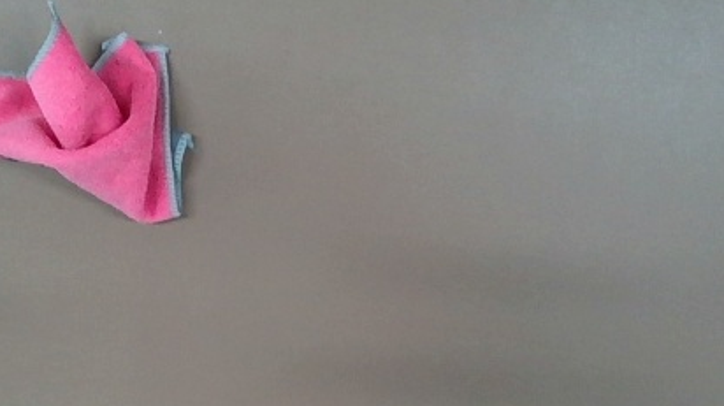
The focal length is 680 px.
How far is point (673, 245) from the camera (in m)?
0.587
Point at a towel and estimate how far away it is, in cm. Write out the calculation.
Position in the image: (94, 123)
Edge pixels: (56, 170), (113, 39)
Size in the image = √((113 − 56)² + (170 − 39)²) = 143 px
Real size ≈ 11.0 cm
Distance = focal length × real size / size in the image = 680 × 11.0 / 143 = 52.3 cm
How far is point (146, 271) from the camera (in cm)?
58.5
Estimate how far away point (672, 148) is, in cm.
56.0
